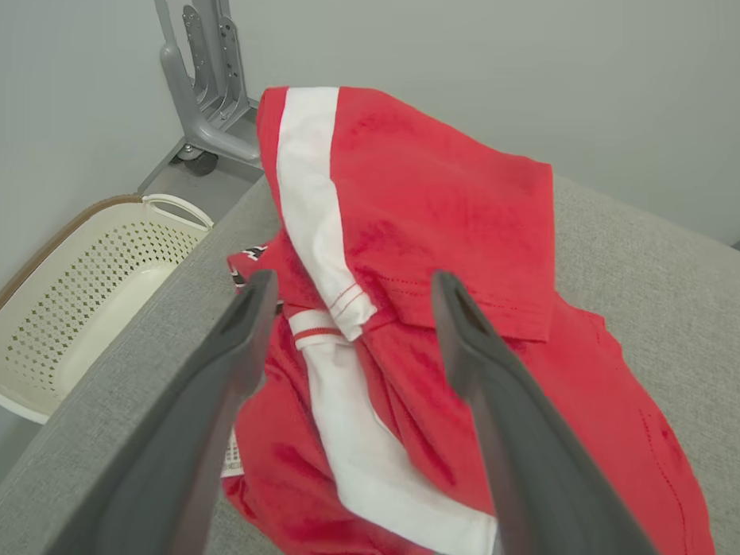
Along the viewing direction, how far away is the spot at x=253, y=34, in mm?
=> 551
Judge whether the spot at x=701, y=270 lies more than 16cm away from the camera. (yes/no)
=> yes
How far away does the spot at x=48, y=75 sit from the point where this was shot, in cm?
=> 37.9
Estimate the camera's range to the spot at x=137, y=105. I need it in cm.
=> 51.9
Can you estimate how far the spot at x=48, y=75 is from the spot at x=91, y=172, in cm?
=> 13.5
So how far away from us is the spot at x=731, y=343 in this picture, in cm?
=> 27.9
